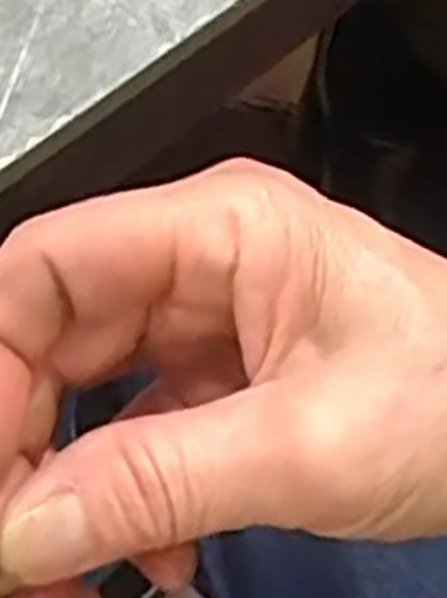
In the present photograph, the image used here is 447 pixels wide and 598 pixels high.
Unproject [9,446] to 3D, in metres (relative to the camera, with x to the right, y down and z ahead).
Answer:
(-0.038, 0.026, 0.193)

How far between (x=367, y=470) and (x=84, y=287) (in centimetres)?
6.1

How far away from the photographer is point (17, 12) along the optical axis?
14.74 inches

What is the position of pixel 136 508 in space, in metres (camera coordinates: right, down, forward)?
(-0.015, 0.037, 0.194)

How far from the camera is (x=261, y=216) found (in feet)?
0.646

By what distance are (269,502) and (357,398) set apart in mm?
24

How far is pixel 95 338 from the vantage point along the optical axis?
8.21 inches

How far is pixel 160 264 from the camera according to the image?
0.197m

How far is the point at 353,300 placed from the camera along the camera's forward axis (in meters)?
0.196

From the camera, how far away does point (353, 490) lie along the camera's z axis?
0.189 metres

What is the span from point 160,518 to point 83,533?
14mm

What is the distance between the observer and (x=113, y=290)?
0.199m

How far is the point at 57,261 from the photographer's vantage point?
194mm

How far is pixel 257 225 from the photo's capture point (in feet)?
0.643

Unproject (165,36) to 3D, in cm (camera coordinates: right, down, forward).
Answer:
(-2.1, -9.2, 36.5)
